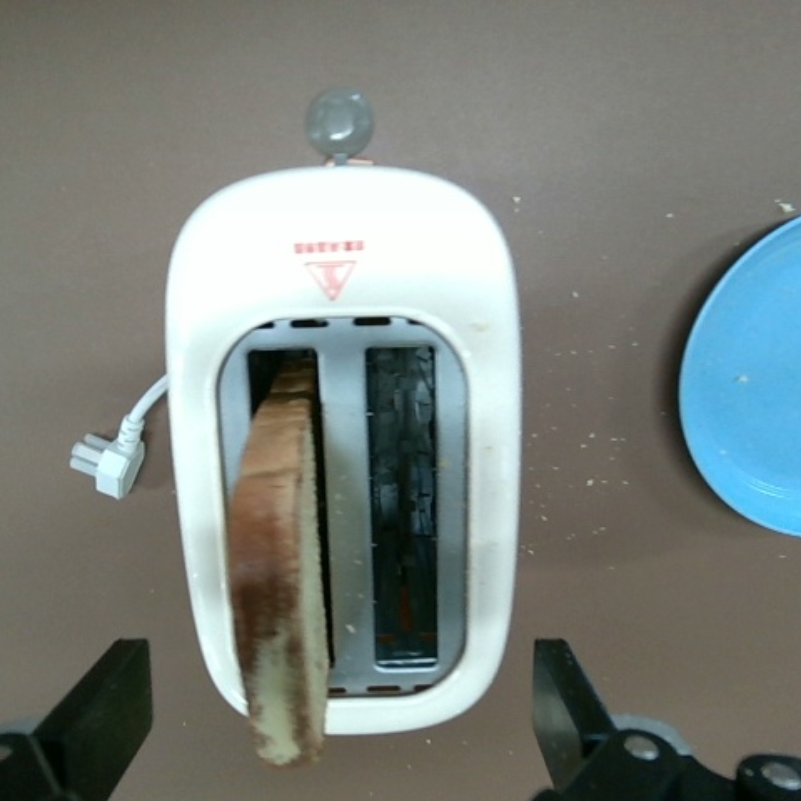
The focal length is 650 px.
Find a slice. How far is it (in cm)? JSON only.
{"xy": [272, 526], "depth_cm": 16.9}
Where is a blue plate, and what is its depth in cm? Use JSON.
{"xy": [796, 379], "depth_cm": 38.3}
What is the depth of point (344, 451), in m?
0.237
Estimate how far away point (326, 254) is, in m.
0.215
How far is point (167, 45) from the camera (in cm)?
34.5
